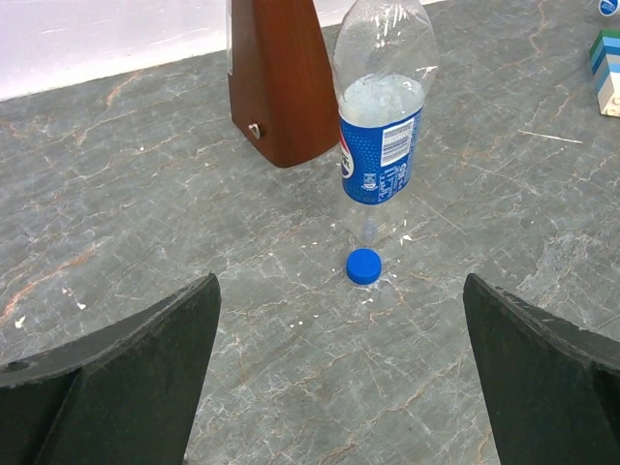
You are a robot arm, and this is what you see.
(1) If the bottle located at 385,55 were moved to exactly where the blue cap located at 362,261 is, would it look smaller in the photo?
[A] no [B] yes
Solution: [B] yes
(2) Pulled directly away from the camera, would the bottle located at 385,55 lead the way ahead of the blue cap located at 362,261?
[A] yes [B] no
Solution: [B] no
